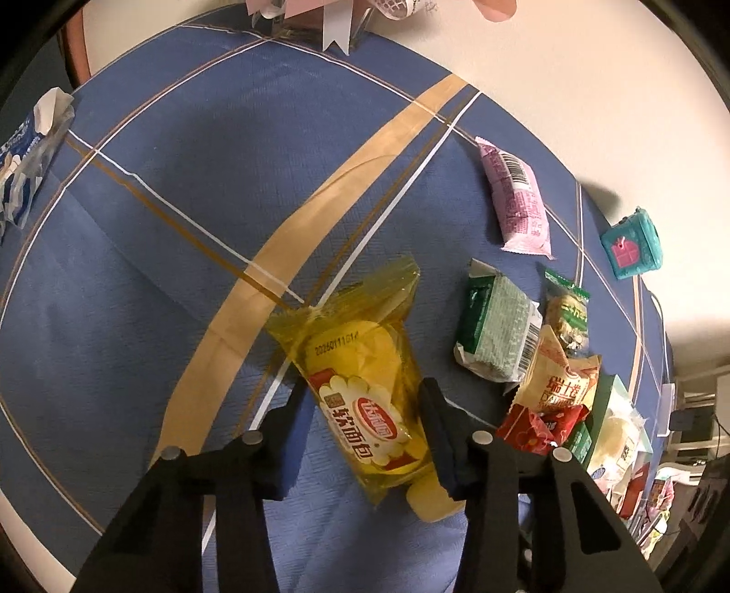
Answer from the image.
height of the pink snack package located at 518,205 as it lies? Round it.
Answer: Its top is 4 cm up.
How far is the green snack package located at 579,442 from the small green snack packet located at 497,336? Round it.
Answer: ~13 cm
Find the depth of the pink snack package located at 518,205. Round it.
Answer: The camera is 18 cm from the pink snack package located at 518,205.
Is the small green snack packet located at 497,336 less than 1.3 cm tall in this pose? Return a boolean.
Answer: False
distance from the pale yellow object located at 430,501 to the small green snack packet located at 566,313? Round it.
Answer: The distance is about 18 cm.
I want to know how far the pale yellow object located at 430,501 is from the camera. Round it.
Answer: Roughly 12 cm from the viewpoint.
